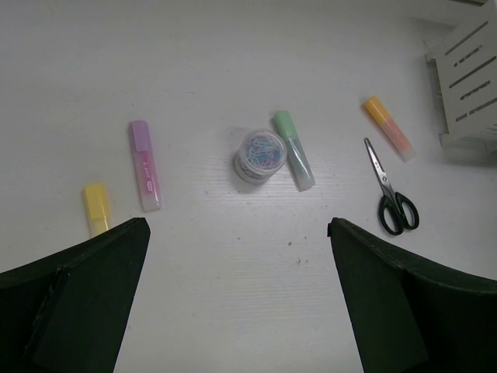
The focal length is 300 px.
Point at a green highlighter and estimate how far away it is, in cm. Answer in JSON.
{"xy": [285, 127], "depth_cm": 43.6}
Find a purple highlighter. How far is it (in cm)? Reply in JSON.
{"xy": [147, 178], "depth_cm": 37.6}
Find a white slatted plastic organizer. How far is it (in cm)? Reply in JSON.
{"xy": [464, 57], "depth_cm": 48.5}
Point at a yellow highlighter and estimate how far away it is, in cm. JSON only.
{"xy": [94, 192], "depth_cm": 35.7}
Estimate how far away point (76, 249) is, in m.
0.10
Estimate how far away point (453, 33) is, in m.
0.51
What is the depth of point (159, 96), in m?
0.42
